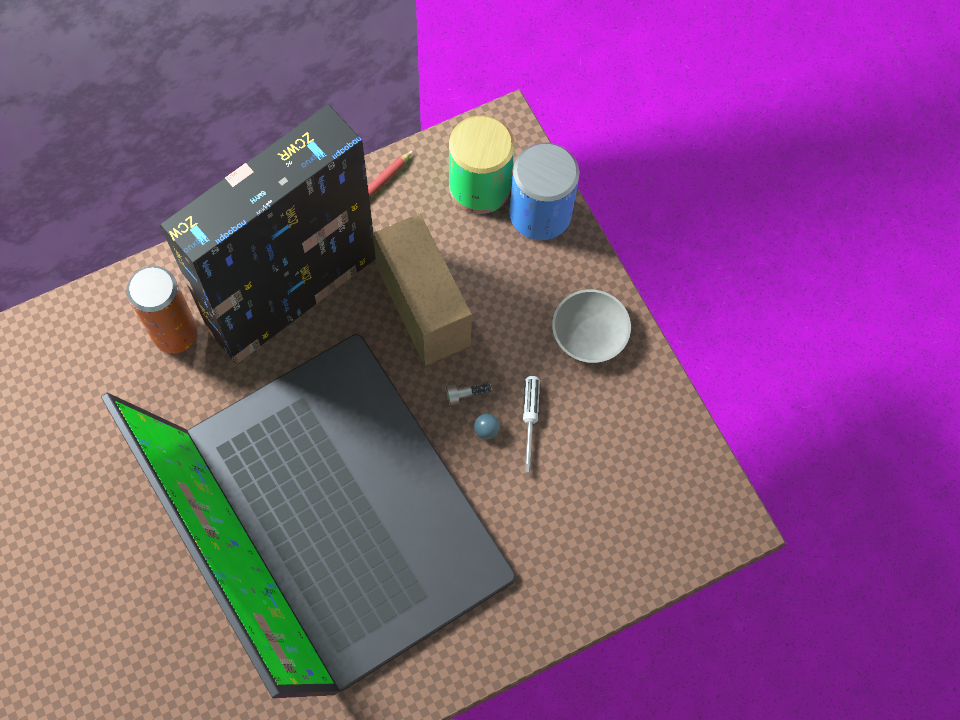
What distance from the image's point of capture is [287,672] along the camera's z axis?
1.277 metres

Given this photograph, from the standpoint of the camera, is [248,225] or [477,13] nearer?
[248,225]

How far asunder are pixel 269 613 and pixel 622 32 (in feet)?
5.577

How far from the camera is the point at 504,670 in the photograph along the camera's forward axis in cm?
143.5

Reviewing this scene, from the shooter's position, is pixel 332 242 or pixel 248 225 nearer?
pixel 248 225

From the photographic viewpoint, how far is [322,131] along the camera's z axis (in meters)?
1.332

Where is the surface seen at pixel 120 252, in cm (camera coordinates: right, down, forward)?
(-59.4, -17.8, 224.9)

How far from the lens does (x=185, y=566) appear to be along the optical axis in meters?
1.466

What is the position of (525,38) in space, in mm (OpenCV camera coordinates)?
(90, -636, 2692)

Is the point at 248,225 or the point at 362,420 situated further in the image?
the point at 362,420

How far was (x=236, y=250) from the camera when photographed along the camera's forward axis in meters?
1.325

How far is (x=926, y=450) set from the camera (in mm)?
2417

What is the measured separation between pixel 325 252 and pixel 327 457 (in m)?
0.225

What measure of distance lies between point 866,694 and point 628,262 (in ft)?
2.843

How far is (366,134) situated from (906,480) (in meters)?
1.118

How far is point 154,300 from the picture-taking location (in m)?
1.426

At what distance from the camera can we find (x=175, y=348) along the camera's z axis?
5.021ft
